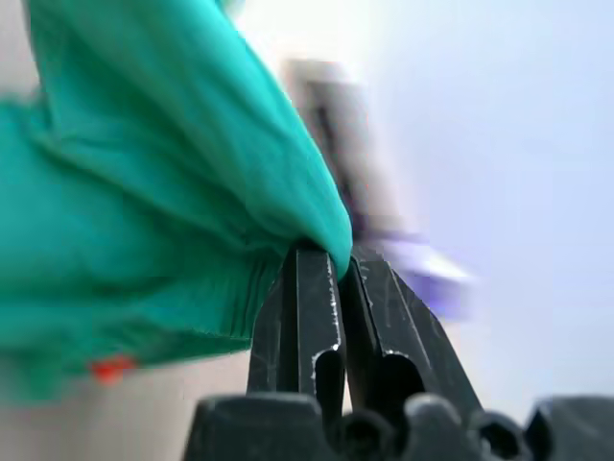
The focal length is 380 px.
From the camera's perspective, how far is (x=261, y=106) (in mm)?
77

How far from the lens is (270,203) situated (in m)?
0.079

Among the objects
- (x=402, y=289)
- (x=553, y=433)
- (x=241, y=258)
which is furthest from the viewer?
(x=241, y=258)

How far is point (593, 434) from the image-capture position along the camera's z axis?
46 millimetres

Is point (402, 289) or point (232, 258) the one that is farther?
point (232, 258)

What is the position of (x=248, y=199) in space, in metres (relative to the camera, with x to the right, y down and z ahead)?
(-0.011, -0.006, 0.082)

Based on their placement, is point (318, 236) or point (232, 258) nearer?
point (318, 236)

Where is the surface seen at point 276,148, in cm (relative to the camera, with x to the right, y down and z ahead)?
(-0.5, -1.6, 7.8)

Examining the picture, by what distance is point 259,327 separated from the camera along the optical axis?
2.52 inches

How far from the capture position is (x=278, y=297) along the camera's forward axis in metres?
0.068

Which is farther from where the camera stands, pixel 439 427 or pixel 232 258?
pixel 232 258

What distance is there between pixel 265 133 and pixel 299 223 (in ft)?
0.064

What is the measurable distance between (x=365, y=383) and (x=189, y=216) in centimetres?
6.4

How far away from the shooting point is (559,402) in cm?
4.7

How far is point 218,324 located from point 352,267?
5.0 centimetres

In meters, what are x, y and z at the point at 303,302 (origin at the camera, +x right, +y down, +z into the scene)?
(0.000, 0.012, 0.065)

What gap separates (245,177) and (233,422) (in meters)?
0.048

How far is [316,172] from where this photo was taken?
7.8 cm

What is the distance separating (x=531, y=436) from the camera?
4.8 centimetres

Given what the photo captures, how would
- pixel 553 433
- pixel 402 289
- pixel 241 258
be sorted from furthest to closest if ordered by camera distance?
pixel 241 258 → pixel 402 289 → pixel 553 433

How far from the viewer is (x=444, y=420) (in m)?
0.052

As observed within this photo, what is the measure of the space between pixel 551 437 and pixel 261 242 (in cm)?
7.0
